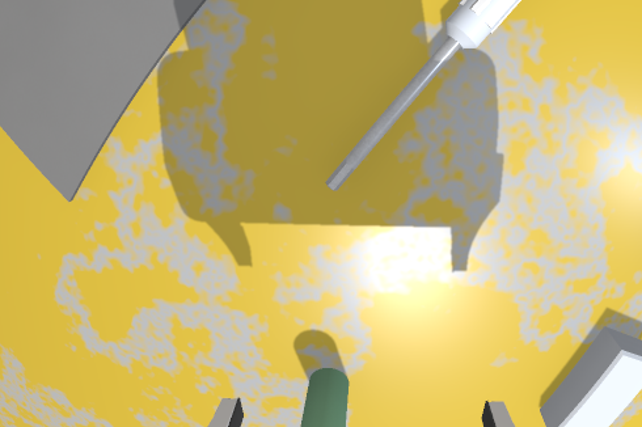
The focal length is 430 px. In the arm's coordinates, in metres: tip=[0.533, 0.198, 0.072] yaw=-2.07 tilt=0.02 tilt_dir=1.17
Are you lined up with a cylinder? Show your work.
Cylinder: at (324, 422)
Where the gripper would land: (366, 317)
Offset right in the picture ≈ -0.015 m
Offset up in the picture ≈ -0.027 m
Picture right, in the arm's axes = (cos(yaw), sin(yaw)) = (cos(-2.07), sin(-2.07)) = (-0.479, -0.878)
Picture up, in the arm's axes = (-sin(yaw), cos(yaw)) = (0.878, -0.479)
Move = offset right * picture right + offset up * picture up = -0.015 * (-0.479, -0.878) + (-0.027) * (0.878, -0.479) = (-0.017, 0.026) m
Target = tip + move = (0.533, 0.198) + (-0.017, 0.026) = (0.516, 0.224) m
Length of the move = sqrt((-0.017)^2 + 0.026^2) = 0.031 m
Lined up (within 0.02 m)? 0.031 >= 0.02, so no
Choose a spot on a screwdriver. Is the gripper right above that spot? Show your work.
Screwdriver: at (478, 15)
Where the gripper would land: (366, 317)
Offset right in the picture ≈ 0.033 m
Offset up in the picture ≈ 0.111 m
Picture right, in the arm's axes = (cos(yaw), sin(yaw)) = (cos(-2.07), sin(-2.07)) = (-0.479, -0.878)
Picture up, in the arm's axes = (-sin(yaw), cos(yaw)) = (0.878, -0.479)
Move = offset right * picture right + offset up * picture up = 0.033 * (-0.479, -0.878) + 0.111 * (0.878, -0.479) = (0.082, -0.082) m
Target = tip + move = (0.533, 0.198) + (0.082, -0.082) = (0.615, 0.116) m
Length of the move = sqrt(0.082^2 + (-0.082)^2) = 0.116 m
Lined up (within 0.02 m)? 0.116 >= 0.02, so no
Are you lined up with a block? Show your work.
Block: at (599, 387)
Where the gripper would land: (366, 317)
Offset right in the picture ≈ 0.099 m
Offset up in the picture ≈ -0.026 m
Picture right, in the arm's axes = (cos(yaw), sin(yaw)) = (cos(-2.07), sin(-2.07)) = (-0.479, -0.878)
Picture up, in the arm's axes = (-sin(yaw), cos(yaw)) = (0.878, -0.479)
Move = offset right * picture right + offset up * picture up = 0.099 * (-0.479, -0.878) + (-0.026) * (0.878, -0.479) = (-0.070, -0.074) m
Target = tip + move = (0.533, 0.198) + (-0.070, -0.074) = (0.463, 0.124) m
Length of the move = sqrt((-0.070)^2 + (-0.074)^2) = 0.102 m
Lined up (within 0.02 m)? 0.102 >= 0.02, so no
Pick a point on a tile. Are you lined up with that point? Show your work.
Tile: at (72, 25)
Where the gripper would land: (366, 317)
Offset right in the picture ≈ -0.111 m
Offset up in the picture ≈ 0.117 m
Picture right, in the arm's axes = (cos(yaw), sin(yaw)) = (cos(-2.07), sin(-2.07)) = (-0.479, -0.878)
Picture up, in the arm's axes = (-sin(yaw), cos(yaw)) = (0.878, -0.479)
Move = offset right * picture right + offset up * picture up = -0.111 * (-0.479, -0.878) + 0.117 * (0.878, -0.479) = (0.156, 0.041) m
Target = tip + move = (0.533, 0.198) + (0.156, 0.041) = (0.689, 0.239) m
Length of the move = sqrt(0.156^2 + 0.041^2) = 0.161 m
Lined up (within 0.02 m)? 0.161 >= 0.02, so no
